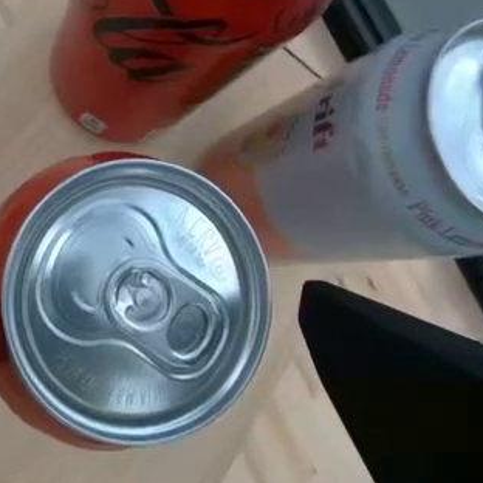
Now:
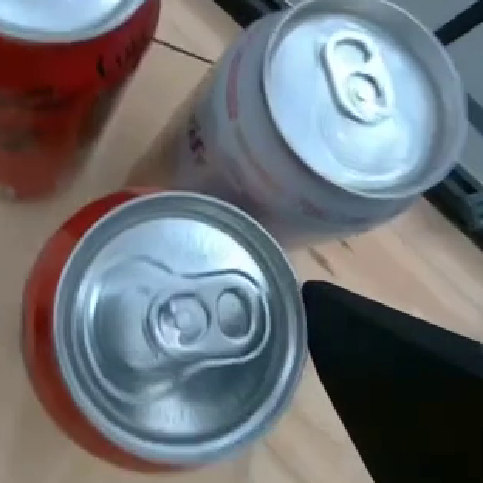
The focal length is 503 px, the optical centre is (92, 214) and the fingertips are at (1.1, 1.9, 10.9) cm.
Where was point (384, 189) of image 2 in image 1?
out of view
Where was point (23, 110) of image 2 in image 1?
[185, 38]
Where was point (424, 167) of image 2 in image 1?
out of view
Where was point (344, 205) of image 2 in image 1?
[462, 221]
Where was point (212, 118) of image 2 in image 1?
[355, 104]
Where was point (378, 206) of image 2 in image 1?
out of view
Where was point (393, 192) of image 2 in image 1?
out of view
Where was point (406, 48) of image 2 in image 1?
out of view
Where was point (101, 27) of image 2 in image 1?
out of view
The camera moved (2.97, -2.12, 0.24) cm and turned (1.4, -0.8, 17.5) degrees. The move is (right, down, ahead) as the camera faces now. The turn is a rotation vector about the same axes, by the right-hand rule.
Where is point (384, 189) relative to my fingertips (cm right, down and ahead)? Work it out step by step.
Same point in image 1: out of view, so can't triangulate
Depth by eye ≈ 11.9 cm
Right of the camera = (x - centre x) · depth / focal length = (384 - 92) · 11.9 / 503 = 6.9 cm
Down from the camera = (y - centre y) · depth / focal length = (189 - 214) · 11.9 / 503 = -0.6 cm
Offset = (right, down, depth) - fingertips = (6.9, -0.6, 11.9) - (1.1, 1.9, 10.9) = (5.8, -2.5, 1.0) cm
Would closing now pinch that exact spot? no
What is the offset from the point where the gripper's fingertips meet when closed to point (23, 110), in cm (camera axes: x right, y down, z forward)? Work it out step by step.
Same point in image 1: (185, 38)
Lens distortion: small
Corrected for the turn = (185, 38) rotated by (-1.4, 0.8, -17.5) degrees = (136, 31)
Disparity in x = 136 - 23 = 113 px
Pixels from centre = 136 - 92 = 44 px
Depth = (focal length · move right - pixels from centre · move ahead) / disparity = (503 · 2.97 - 44 · 0.24) / 113 = (1493.91 - 10.56) / 113 = 1483.35 / 113 = 13.1 cm
Right of the camera = (x - centre x) · depth / focal length = (23 - 92) · 13.1 / 503 = -1.8 cm
Down from the camera = (y - centre y) · depth / focal length = (110 - 214) · 13.1 / 503 = -2.7 cm
Offset = (right, down, depth) - fingertips = (-1.8, -2.7, 13.1) - (1.1, 1.9, 10.9) = (-2.9, -4.6, 2.2) cm
Would closing now pinch that exact spot? no
